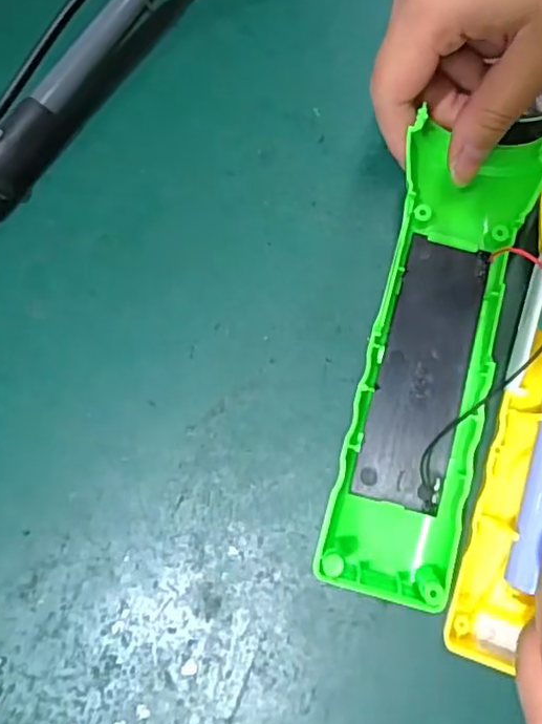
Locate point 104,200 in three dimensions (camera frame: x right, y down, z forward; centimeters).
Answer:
(-6.8, -6.9, 26.8)

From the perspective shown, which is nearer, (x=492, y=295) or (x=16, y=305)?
(x=492, y=295)

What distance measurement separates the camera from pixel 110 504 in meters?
0.249

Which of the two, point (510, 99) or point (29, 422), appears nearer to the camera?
point (510, 99)

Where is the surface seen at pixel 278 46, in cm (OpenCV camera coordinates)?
(0.3, -14.5, 27.1)

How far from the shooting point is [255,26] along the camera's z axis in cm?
27.3

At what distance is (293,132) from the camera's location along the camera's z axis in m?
0.263

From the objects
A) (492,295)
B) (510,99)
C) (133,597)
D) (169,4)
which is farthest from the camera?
(169,4)

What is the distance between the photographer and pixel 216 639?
9.33 inches

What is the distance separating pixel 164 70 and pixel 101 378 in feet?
0.446

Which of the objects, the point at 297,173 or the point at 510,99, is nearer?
the point at 510,99

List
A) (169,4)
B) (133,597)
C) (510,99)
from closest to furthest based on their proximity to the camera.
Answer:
(510,99) → (133,597) → (169,4)

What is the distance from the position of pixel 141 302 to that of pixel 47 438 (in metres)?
0.057

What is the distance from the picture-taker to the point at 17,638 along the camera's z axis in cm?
24.6

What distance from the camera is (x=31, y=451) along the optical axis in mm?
256

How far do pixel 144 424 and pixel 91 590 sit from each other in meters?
0.054

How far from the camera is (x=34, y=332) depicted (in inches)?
10.41

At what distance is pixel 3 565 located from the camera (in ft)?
0.822

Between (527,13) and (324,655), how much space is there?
0.709 ft

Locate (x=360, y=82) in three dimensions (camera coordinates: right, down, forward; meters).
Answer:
(0.039, -0.125, 0.263)

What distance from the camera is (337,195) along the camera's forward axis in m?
0.257

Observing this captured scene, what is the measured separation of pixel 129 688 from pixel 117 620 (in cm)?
2.0

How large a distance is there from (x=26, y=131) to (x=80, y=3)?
0.061 metres
